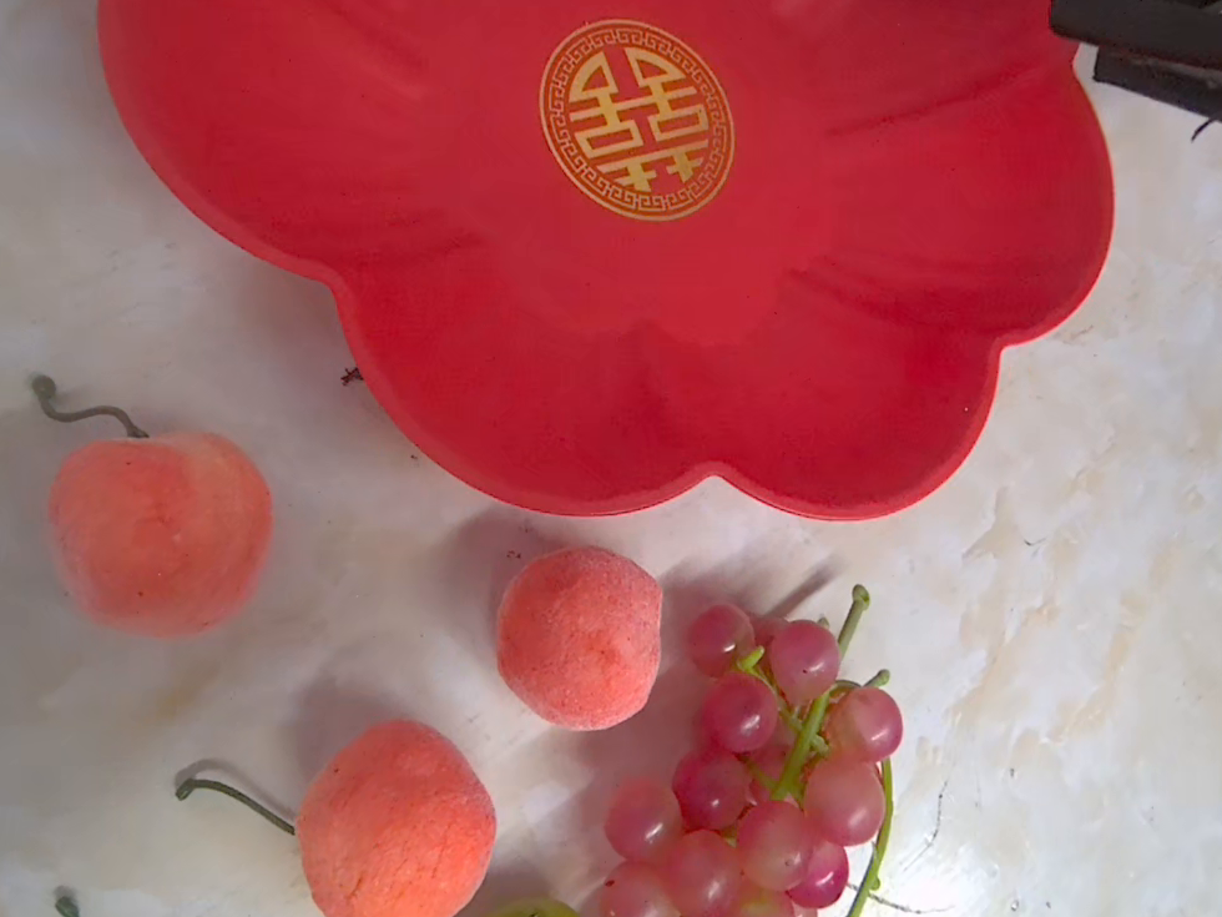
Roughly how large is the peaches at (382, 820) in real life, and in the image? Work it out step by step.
Actual span ~ 3.9 cm
Edges: (333, 759), (456, 913)
Span in the image = sqrt((456 - 333)**2 + (913 - 759)**2) = 197 px
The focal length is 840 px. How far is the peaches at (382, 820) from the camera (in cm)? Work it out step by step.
Distance = focal length * actual span / span in the image = 840 * 3.9 / 197 = 16.6 cm
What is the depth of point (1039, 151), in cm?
22.9
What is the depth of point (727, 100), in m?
0.26
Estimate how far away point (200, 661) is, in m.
0.20
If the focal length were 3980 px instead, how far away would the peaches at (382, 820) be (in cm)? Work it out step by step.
Distance = focal length * actual span / span in the image = 3980 * 3.9 / 197 = 78.8 cm
